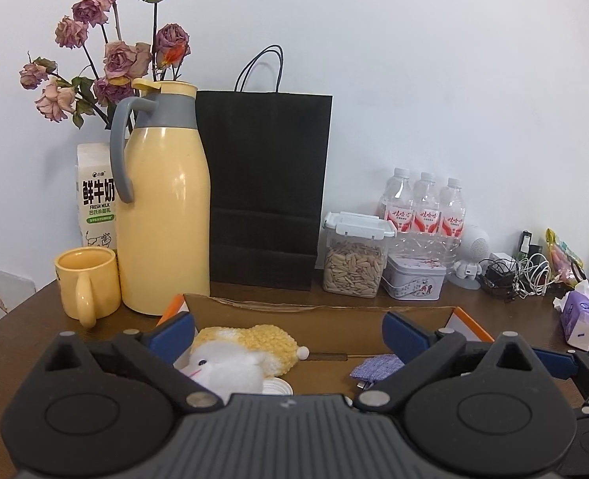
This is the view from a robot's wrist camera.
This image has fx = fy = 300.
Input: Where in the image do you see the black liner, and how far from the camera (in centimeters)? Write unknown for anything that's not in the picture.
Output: unknown
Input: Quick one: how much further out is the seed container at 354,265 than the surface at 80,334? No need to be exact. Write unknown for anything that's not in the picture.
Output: 19cm
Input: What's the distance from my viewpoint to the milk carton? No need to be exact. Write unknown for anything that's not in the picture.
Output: 40cm
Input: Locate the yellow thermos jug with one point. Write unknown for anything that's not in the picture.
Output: 161,214
